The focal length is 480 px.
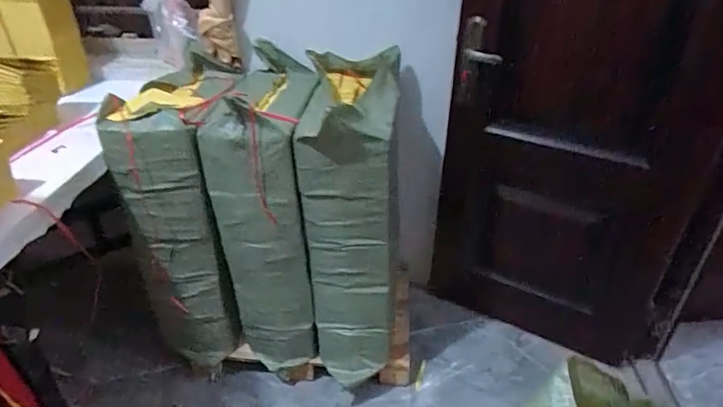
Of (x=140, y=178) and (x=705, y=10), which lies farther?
(x=140, y=178)

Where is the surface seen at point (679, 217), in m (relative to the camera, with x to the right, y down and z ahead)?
(0.915, 0.039, 1.366)

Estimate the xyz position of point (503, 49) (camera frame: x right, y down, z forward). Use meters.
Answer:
(0.335, -0.365, 1.124)

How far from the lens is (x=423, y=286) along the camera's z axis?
1.859 meters

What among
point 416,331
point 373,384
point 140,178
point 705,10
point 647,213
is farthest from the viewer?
point 416,331

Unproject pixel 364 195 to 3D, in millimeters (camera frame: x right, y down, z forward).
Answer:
(7, -21, 1196)

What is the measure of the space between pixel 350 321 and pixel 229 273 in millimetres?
382

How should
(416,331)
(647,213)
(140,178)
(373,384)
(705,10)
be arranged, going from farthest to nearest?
(416,331)
(373,384)
(647,213)
(140,178)
(705,10)

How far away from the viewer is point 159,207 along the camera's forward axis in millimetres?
1250

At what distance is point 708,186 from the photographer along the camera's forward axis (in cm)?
129.9

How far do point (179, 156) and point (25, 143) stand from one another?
0.456 metres

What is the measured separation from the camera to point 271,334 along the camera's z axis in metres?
1.460

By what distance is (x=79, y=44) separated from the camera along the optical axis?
172.2 cm

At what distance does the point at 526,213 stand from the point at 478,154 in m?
0.260

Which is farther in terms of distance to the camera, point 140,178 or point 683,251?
point 683,251

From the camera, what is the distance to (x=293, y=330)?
1452mm

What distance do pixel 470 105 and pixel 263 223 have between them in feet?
2.239

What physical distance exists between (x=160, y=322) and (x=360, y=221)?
2.757ft

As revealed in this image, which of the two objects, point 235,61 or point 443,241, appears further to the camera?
point 443,241

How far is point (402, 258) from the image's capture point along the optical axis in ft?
6.162

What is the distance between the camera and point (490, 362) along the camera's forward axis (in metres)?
1.610

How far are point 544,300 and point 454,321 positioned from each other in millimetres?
324

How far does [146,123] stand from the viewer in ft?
3.946
